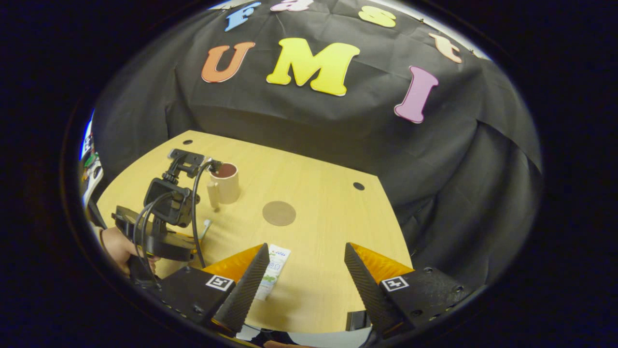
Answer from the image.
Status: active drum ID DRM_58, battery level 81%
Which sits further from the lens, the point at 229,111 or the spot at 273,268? the point at 229,111
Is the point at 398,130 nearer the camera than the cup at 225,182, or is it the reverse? the cup at 225,182
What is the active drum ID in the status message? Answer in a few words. DRM_58
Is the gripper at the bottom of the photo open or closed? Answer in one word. Open
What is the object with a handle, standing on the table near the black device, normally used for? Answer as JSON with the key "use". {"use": "holding drinks"}
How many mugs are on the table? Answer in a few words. Just one
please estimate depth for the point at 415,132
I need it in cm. around 59.2 centimetres
